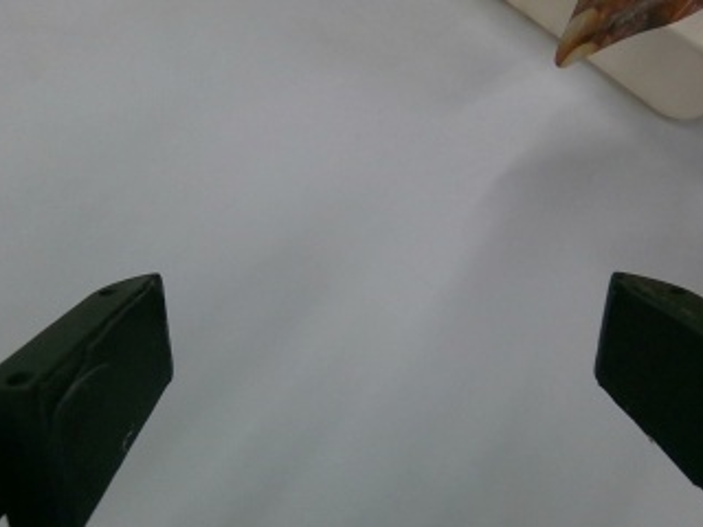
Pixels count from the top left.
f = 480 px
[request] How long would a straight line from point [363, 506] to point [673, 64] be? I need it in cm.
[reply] 29.0
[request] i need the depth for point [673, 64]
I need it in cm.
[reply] 27.7
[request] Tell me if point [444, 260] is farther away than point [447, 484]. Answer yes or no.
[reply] yes
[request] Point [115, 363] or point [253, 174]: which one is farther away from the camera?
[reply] point [253, 174]
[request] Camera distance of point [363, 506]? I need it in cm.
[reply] 18.0
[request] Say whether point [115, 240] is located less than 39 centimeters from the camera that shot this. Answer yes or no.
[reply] yes
